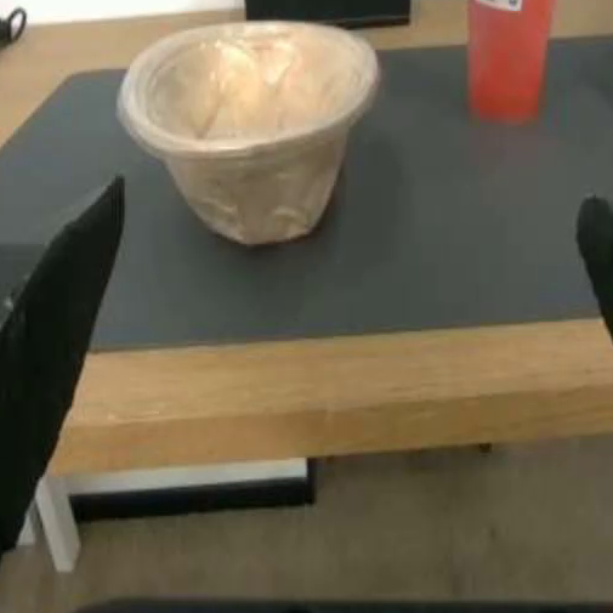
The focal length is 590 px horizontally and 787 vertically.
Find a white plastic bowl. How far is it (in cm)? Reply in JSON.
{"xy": [245, 107], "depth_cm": 41.6}
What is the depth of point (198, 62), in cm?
41.1
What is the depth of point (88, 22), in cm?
83.4
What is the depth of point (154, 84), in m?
0.363
